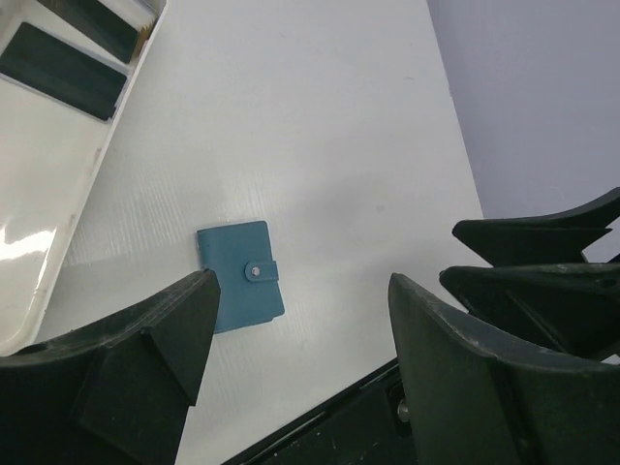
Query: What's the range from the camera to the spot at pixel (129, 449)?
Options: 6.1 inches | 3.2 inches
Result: 3.2 inches
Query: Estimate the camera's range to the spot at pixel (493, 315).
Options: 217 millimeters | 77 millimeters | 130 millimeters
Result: 217 millimeters
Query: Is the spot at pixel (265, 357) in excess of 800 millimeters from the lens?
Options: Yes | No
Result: No
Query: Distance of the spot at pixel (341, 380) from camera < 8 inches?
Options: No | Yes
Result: No
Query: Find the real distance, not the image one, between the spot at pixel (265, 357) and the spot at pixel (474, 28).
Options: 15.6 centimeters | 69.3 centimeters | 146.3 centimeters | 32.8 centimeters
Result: 69.3 centimeters
